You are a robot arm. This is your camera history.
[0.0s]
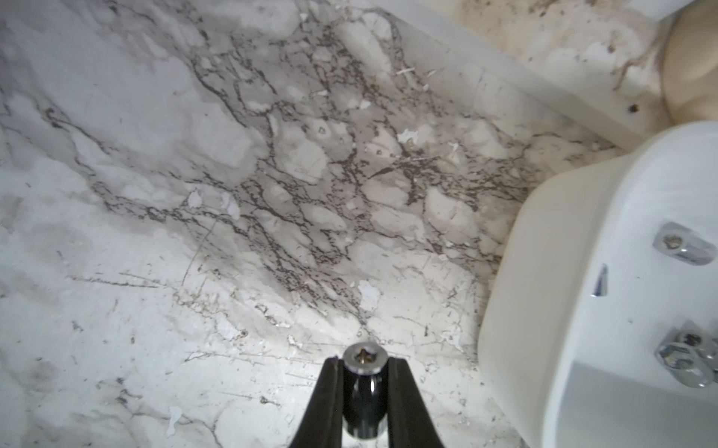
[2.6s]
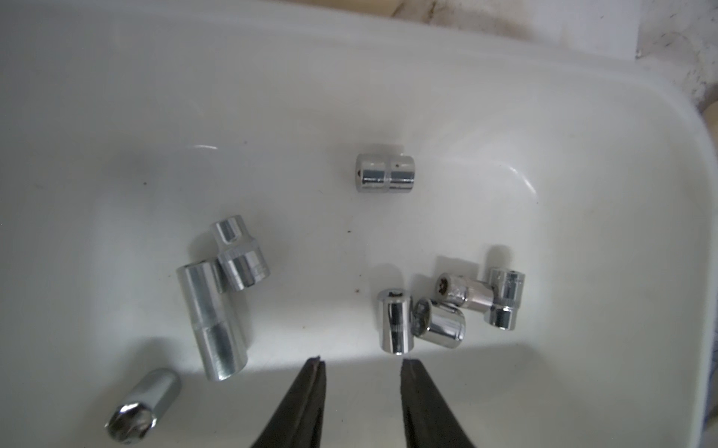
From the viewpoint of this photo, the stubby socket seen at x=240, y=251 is 109 millimeters away.
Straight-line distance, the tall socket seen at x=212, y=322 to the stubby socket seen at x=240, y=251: 30 millimeters.
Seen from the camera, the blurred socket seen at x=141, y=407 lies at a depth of 101 millimeters.
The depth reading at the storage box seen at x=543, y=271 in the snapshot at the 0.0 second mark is 114 millimeters.
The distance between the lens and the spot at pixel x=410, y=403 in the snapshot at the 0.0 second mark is 67 millimeters.
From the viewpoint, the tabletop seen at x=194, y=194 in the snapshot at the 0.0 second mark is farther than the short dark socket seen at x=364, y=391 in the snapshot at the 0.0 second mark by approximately 58 millimeters.
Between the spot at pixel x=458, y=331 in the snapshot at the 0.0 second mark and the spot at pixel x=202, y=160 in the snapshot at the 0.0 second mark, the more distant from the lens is the spot at pixel x=458, y=331 in the snapshot at the 0.0 second mark.
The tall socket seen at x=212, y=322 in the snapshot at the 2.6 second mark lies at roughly 108 millimeters from the camera.
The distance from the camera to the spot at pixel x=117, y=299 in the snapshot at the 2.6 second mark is 111 millimeters.
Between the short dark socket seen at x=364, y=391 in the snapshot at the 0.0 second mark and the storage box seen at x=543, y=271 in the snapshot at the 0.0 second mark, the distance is 95 millimeters.
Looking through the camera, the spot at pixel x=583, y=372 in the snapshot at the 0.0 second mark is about 171 millimeters away.
